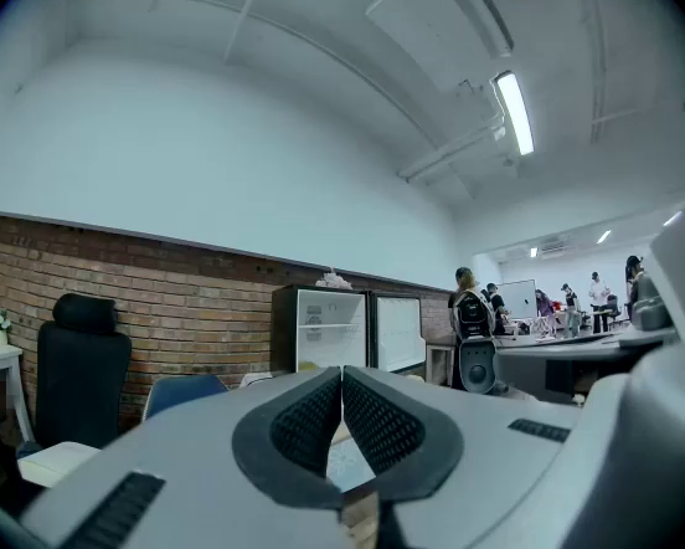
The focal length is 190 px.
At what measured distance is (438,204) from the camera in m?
2.941

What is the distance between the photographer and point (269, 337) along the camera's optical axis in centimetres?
109.6

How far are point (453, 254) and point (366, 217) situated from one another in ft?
7.006

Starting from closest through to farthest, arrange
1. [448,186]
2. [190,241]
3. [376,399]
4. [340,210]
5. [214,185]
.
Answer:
[376,399] < [190,241] < [214,185] < [340,210] < [448,186]

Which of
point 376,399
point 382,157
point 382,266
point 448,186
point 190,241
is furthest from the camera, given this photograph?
point 448,186

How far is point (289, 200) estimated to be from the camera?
1.197 metres

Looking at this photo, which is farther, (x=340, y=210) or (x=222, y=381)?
(x=340, y=210)

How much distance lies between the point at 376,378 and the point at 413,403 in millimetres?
28

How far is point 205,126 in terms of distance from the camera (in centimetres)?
85.8

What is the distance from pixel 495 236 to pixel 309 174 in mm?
3226

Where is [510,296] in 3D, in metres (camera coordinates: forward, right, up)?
(2.811, 3.125, -0.412)

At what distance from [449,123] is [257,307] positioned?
293.8 cm

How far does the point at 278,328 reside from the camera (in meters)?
0.896

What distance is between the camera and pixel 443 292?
2.750 metres

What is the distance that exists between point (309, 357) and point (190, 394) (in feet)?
2.015

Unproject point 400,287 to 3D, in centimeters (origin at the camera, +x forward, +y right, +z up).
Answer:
(201.0, 63.3, -14.4)

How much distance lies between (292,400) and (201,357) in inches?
44.85

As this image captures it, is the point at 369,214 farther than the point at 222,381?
Yes

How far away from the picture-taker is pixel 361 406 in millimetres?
85

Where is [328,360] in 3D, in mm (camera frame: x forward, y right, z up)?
(1055, -83, -513)

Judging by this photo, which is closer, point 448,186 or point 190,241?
point 190,241

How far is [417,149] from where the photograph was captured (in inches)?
85.55

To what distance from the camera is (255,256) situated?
1.028 metres
